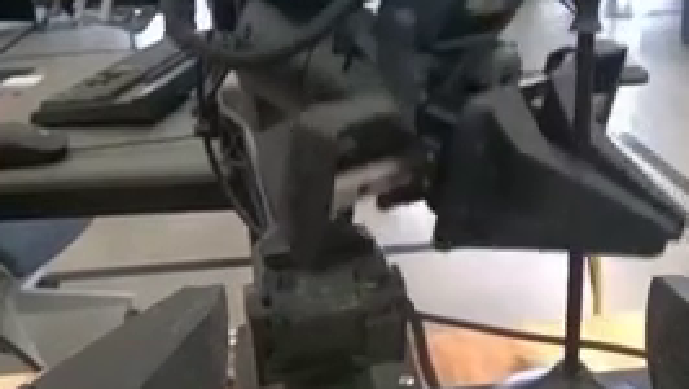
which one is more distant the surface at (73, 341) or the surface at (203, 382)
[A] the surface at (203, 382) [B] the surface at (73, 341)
B
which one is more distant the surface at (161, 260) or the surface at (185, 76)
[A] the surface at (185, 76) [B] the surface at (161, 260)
B
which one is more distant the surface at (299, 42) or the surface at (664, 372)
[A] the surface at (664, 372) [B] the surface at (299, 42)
B
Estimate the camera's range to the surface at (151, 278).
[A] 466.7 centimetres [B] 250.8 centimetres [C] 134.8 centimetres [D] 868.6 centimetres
B
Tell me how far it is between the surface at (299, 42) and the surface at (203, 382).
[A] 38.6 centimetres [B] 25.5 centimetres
B
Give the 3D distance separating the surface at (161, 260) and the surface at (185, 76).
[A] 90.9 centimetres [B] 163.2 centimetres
B
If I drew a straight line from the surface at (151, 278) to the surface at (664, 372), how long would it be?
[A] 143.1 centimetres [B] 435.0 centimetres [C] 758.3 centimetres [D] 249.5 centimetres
D
